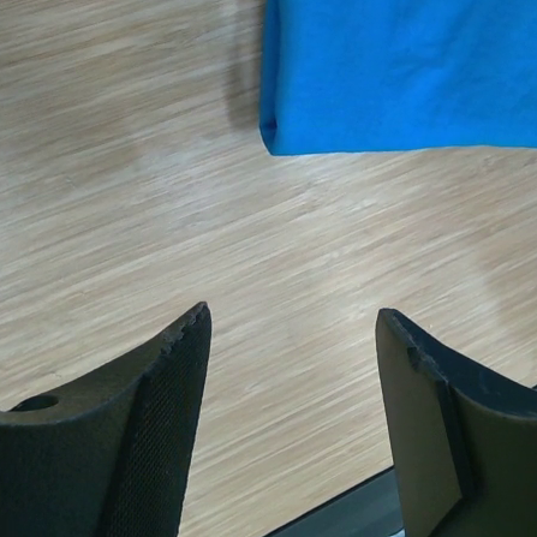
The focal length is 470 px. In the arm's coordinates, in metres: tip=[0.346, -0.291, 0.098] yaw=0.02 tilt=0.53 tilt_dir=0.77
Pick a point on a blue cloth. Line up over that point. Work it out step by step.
Blue cloth: at (391, 57)
Where the gripper would land: (226, 210)
Offset right in the picture ≈ 0.060 m
Offset up in the picture ≈ 0.066 m
Picture right, in the arm's axes = (cos(yaw), sin(yaw)) = (cos(0.02), sin(0.02)) = (1.000, 0.020)
Picture up, in the arm's axes = (-sin(yaw), cos(yaw)) = (-0.020, 1.000)
Move = offset right * picture right + offset up * picture up = 0.060 * (1.000, 0.020) + 0.066 * (-0.020, 1.000) = (0.059, 0.067) m
Target = tip + move = (0.346, -0.291) + (0.059, 0.067) = (0.405, -0.224) m
Length of the move = sqrt(0.059^2 + 0.067^2) = 0.089 m
Lined up to begin with (within 0.02 m)? 0.089 >= 0.02, so no
